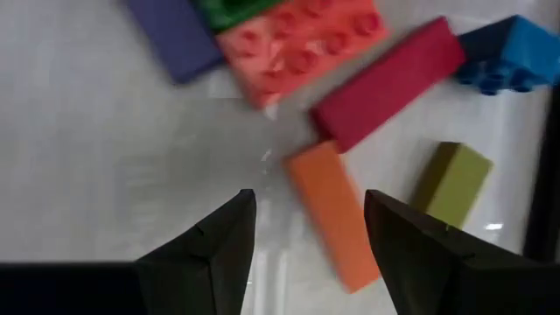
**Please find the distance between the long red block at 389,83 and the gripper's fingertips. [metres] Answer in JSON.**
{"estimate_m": 0.070}

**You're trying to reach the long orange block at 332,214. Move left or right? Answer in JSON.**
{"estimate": "right"}

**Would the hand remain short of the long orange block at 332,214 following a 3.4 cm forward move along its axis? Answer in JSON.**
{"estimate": false}

